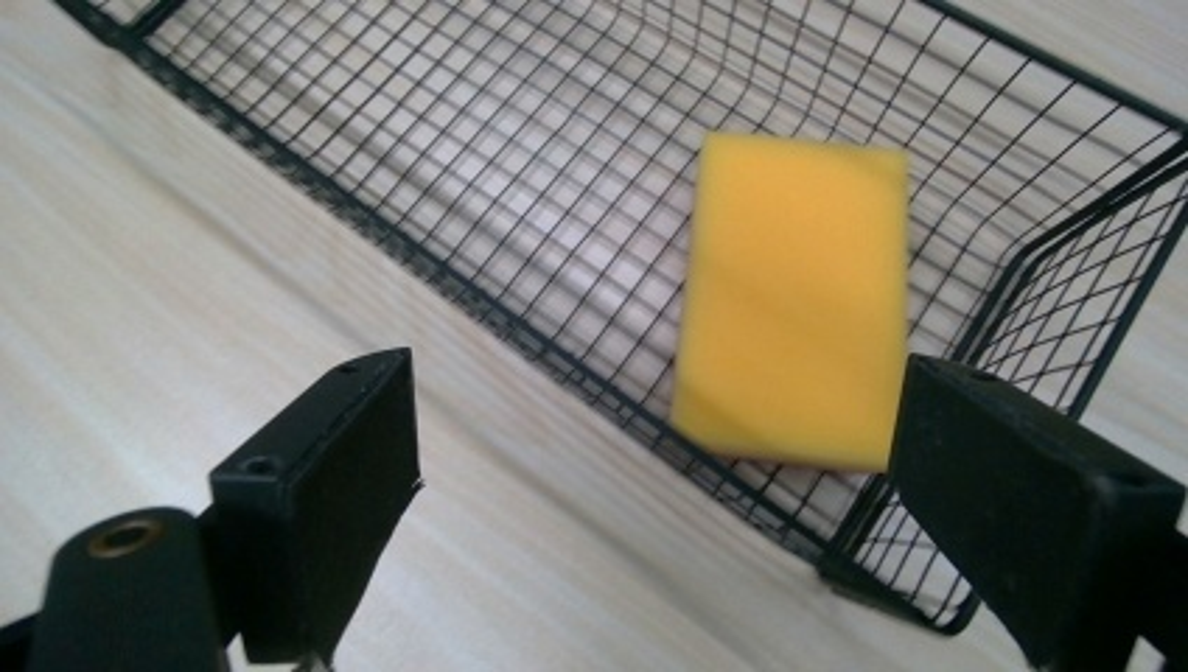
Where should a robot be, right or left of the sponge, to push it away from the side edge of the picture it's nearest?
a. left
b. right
b.
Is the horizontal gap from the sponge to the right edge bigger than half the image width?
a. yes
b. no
b.
